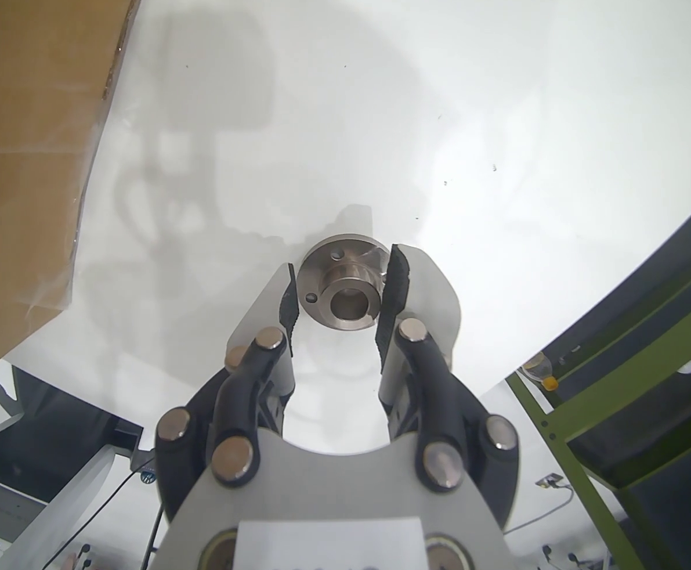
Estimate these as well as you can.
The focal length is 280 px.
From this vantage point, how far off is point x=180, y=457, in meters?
0.064 m, roughly.

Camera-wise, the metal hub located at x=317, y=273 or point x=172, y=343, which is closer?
The metal hub located at x=317, y=273 is closer to the camera.

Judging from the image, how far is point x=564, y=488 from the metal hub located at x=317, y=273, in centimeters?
Looks like 208.7 cm.

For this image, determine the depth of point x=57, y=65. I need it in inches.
Roughly 3.2 in from the viewpoint.

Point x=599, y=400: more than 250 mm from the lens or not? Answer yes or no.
yes

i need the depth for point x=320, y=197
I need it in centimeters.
Close to 13.2 cm.

